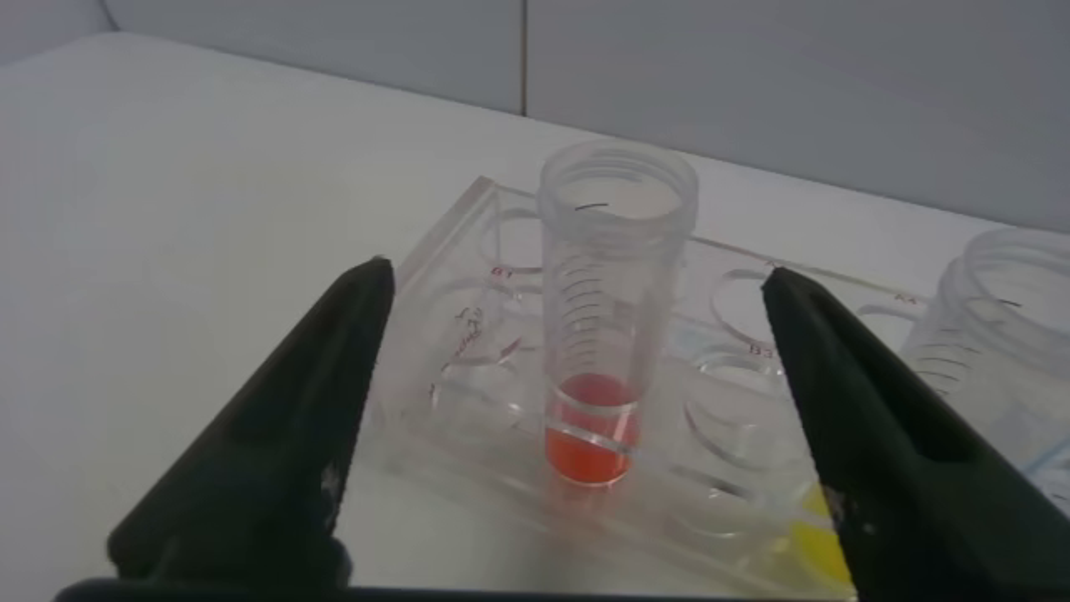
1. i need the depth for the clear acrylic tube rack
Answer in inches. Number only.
7.2
